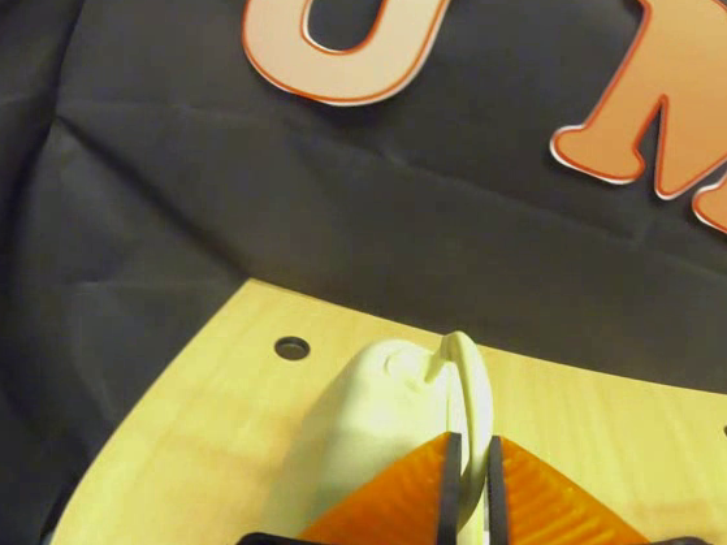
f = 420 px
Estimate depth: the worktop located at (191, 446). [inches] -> 18.0 inches.
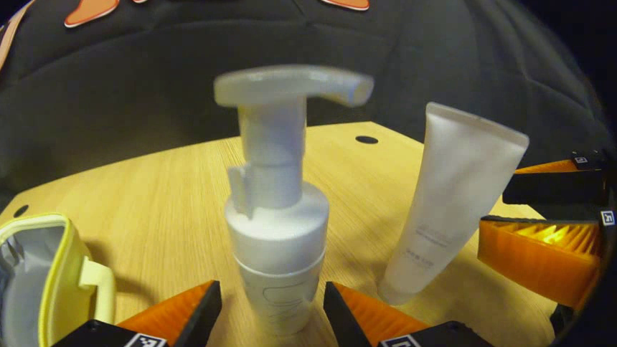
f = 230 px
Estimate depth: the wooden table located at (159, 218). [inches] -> 10.2 inches.
